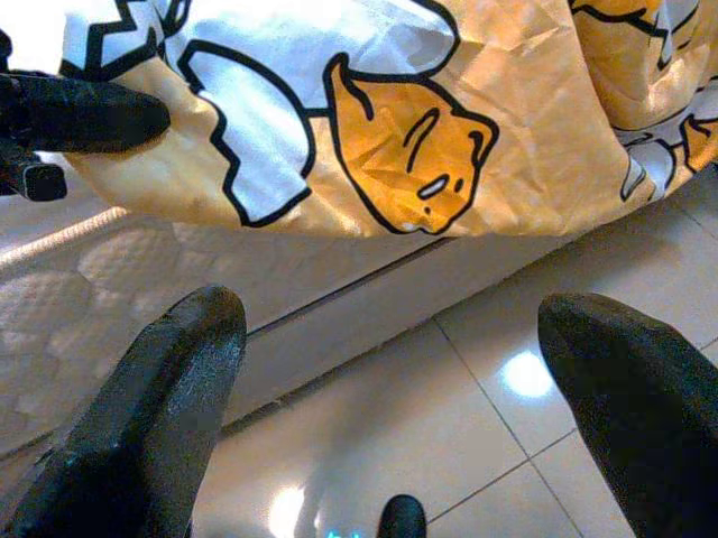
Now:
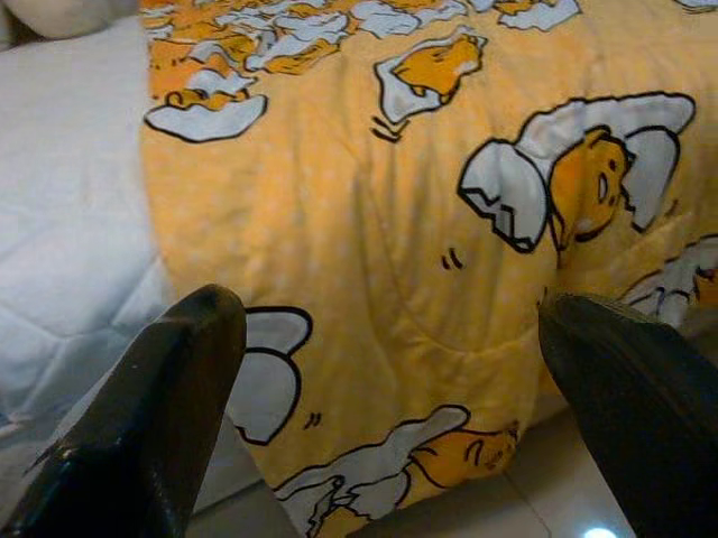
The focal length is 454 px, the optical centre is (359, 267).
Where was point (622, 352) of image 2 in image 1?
on the gripper
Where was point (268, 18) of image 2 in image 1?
out of view
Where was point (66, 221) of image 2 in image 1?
out of view
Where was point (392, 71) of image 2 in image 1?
out of view
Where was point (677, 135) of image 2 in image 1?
out of view
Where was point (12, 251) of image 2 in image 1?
out of view
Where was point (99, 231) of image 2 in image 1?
out of view
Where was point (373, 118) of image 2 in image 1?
out of view
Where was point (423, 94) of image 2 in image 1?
out of view
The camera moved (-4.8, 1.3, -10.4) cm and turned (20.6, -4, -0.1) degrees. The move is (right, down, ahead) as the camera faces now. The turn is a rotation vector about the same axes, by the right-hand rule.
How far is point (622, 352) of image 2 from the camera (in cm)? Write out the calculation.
In image 1: it moves with the camera, so can't triangulate
Estimated depth ≈ 7.2 cm
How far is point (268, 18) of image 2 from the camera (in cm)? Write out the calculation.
In image 1: out of view, so can't triangulate
Estimated depth ≈ 91.1 cm
